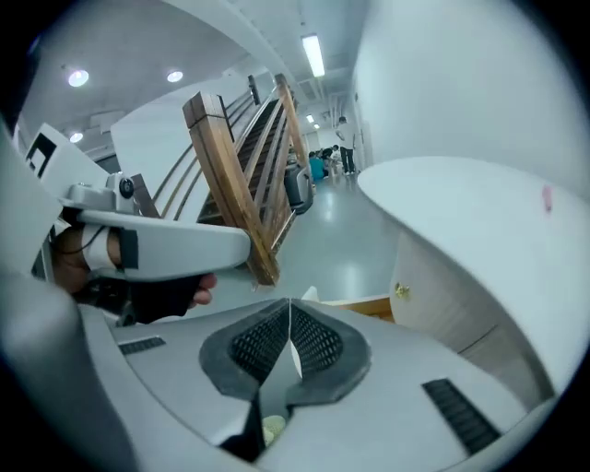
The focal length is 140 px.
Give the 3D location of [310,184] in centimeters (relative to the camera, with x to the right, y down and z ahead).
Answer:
(28.2, -82.7, 233.3)

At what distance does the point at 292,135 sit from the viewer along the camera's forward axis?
7.310 ft

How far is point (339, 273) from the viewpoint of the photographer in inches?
42.77

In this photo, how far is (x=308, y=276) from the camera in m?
1.14

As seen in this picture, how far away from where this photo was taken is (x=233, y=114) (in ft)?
8.44

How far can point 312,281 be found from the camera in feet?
3.56

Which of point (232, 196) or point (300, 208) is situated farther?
point (300, 208)

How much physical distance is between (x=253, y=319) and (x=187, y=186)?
7.817 feet

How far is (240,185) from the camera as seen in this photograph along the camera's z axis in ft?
2.55

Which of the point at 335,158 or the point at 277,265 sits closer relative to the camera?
the point at 277,265

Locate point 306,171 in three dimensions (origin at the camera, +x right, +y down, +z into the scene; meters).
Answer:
(0.207, -0.995, 2.174)

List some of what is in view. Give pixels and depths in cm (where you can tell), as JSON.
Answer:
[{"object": "brass knob", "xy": [400, 291]}, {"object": "drawer", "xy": [366, 305], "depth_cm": 38.7}]

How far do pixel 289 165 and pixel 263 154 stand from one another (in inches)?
28.22

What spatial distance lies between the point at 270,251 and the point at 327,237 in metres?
0.70

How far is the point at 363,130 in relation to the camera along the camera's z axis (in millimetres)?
2253

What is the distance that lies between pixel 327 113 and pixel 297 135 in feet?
9.27

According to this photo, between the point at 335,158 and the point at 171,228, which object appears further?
the point at 335,158

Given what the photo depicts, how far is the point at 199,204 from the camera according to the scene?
1.92 m
